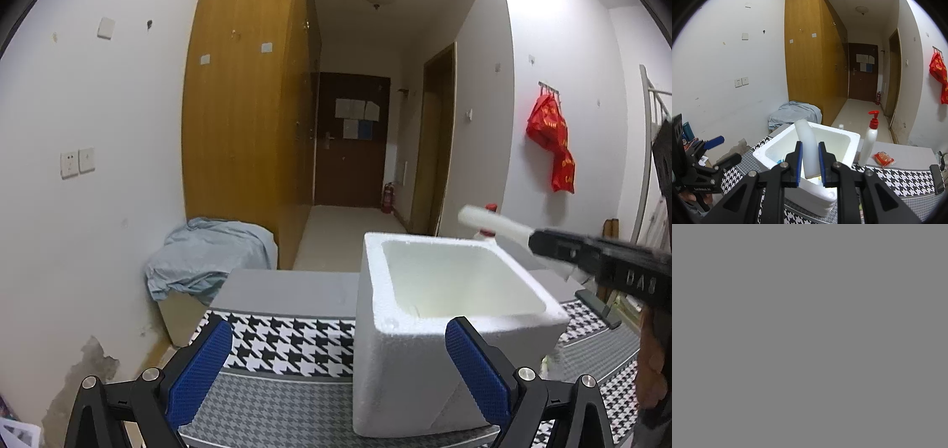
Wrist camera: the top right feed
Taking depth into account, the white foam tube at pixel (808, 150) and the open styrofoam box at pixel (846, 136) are 5.8 inches apart.
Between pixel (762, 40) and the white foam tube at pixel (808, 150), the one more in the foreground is the white foam tube at pixel (808, 150).
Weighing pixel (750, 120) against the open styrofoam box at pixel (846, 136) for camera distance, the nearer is the open styrofoam box at pixel (846, 136).
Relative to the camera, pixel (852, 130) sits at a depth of 72.8 inches.
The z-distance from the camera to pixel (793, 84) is 59.8 inches.
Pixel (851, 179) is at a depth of 2.3 inches.
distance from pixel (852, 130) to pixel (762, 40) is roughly 79.2 inches
